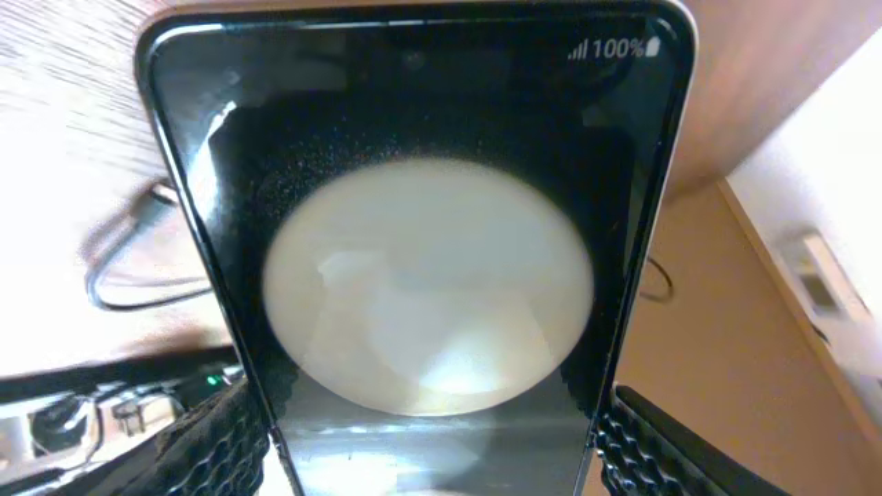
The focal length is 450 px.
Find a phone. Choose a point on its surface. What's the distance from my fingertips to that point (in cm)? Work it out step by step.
Where the fingertips would meet: pixel (437, 407), depth ≈ 9.5 cm
Phone: pixel (418, 149), depth ≈ 6.4 cm
Forward = object depth − fingertip depth = 6.4 − 9.5 = -3.1 cm
Right of the fingertips ≈ -0.2 cm
Down from the fingertips ≈ -4.8 cm
Total distance = √(forward² + right² + down²) = √((-3.1)² + (-0.2)² + (-4.8)²) = 5.7 cm
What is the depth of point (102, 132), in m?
0.150
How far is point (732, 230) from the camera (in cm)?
83.9
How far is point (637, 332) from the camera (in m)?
0.864
